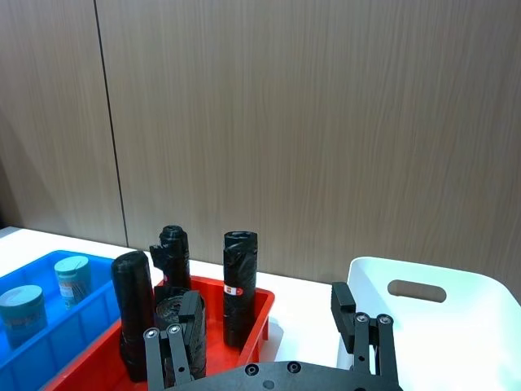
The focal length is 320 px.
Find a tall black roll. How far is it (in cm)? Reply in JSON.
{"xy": [239, 254], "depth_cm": 41.5}
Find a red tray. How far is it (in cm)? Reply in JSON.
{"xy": [98, 368], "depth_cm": 36.5}
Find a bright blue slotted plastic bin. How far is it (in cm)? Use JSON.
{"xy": [29, 366], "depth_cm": 36.7}
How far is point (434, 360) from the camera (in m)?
0.43
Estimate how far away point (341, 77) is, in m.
0.50
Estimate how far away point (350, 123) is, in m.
0.52
